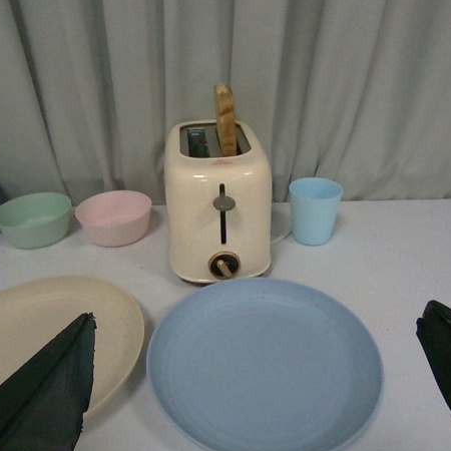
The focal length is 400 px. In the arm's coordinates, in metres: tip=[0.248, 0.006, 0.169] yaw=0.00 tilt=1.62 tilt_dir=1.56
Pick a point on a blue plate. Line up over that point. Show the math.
Blue plate: at (264, 365)
Where the gripper would land: below the image
Error right in the image ≈ 0.040 m
Error up in the image ≈ 0.216 m
Image right, in the arm's axes = (cos(yaw), sin(yaw)) = (cos(0.00), sin(0.00)) = (1.000, 0.000)
Image up, in the arm's axes = (-sin(yaw), cos(yaw)) = (0.000, 1.000)
Move = error right · image right + error up · image up = 0.040 · (1.000, 0.000) + 0.216 · (0.000, 1.000) = (0.040, 0.216) m
Goal = tip + move = (0.248, 0.006) + (0.040, 0.216) = (0.288, 0.222) m
Distance to move = √(0.040² + 0.216²) = 0.220 m
Lined up already (within 0.02 m)? 0.220 ≥ 0.02, so no
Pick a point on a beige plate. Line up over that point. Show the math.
Beige plate: at (8, 347)
Where the gripper would land: below the image
Error right in the image ≈ -0.235 m
Error up in the image ≈ 0.245 m
Image right, in the arm's axes = (cos(yaw), sin(yaw)) = (cos(0.00), sin(0.00)) = (1.000, 0.000)
Image up, in the arm's axes = (-sin(yaw), cos(yaw)) = (0.000, 1.000)
Move = error right · image right + error up · image up = -0.235 · (1.000, 0.000) + 0.245 · (0.000, 1.000) = (-0.235, 0.245) m
Goal = tip + move = (0.248, 0.006) + (-0.235, 0.245) = (0.013, 0.251) m
Distance to move = √((-0.235)² + 0.245²) = 0.339 m
Lined up already (within 0.02 m)? 0.339 ≥ 0.02, so no
